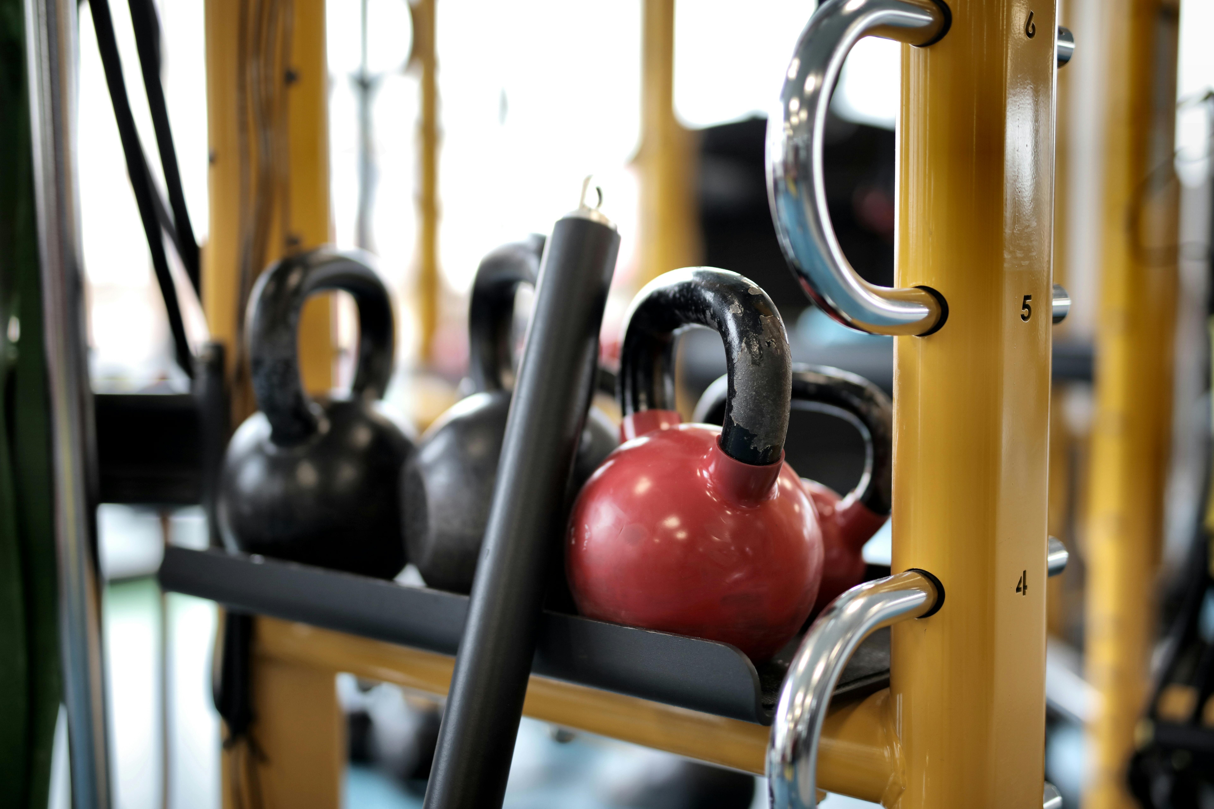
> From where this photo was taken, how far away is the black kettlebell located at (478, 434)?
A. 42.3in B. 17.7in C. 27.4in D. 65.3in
A
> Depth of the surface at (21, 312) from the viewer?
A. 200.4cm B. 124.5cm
B
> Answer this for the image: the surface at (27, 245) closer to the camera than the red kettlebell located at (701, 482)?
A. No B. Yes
A
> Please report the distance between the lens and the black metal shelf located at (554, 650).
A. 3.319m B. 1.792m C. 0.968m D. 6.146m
C
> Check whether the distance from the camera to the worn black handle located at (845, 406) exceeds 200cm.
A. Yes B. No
B
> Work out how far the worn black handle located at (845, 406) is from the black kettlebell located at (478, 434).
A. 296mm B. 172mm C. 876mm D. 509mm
A
